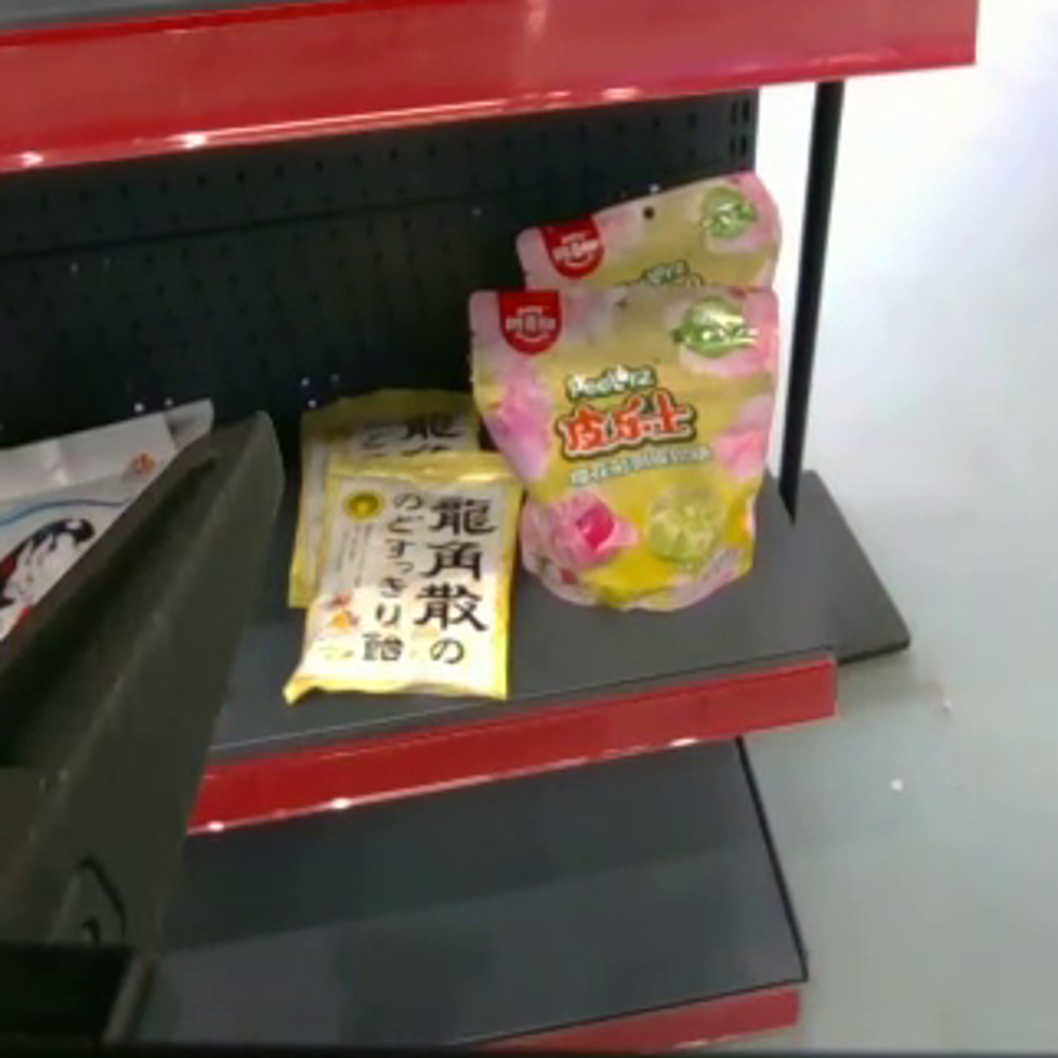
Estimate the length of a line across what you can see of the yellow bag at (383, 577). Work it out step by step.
True span ≈ 12.2 cm
Opposite edges: (316, 572), (509, 587)
Span in the image = √((509 - 316)² + (587 - 572)²) = 194 px
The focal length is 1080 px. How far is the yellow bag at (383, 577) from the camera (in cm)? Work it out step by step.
Distance from the camera = focal length · true span / span in the image = 1080 · 12.2 / 194 = 67.9 cm
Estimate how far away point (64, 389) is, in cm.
76.6
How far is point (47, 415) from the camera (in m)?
0.779
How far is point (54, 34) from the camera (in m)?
0.321
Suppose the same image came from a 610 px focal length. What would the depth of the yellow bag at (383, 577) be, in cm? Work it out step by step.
Distance from the camera = focal length · true span / span in the image = 610 · 12.2 / 194 = 38.4 cm
